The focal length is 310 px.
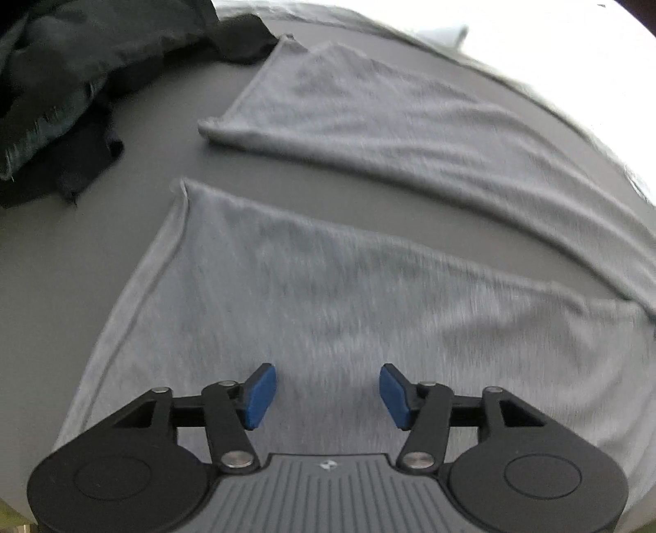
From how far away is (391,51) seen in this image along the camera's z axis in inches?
14.08

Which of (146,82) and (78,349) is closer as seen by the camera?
(78,349)

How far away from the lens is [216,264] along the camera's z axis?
193 millimetres

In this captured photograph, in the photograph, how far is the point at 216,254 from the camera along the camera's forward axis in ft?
0.64

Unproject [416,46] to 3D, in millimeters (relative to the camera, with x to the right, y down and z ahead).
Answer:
(148, -421, 388)

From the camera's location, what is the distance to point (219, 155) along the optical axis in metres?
0.23

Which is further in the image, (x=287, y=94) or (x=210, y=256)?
(x=287, y=94)

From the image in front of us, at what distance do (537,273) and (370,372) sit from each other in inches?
7.08

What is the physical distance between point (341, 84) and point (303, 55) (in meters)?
0.09

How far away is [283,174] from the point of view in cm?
23.0

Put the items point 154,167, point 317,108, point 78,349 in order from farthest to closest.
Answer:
point 317,108
point 154,167
point 78,349

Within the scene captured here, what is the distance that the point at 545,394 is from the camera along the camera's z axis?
0.597ft

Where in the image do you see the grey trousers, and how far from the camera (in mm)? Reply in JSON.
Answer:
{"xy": [328, 295], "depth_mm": 196}

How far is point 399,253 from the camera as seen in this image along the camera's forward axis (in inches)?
8.31

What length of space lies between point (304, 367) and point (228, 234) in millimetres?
103

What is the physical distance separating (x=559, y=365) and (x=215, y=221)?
0.29 meters

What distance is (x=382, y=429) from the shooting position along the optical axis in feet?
0.55

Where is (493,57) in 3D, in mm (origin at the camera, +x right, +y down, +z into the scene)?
(310, -446, 394)

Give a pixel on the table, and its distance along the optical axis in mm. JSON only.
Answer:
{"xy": [81, 266], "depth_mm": 178}
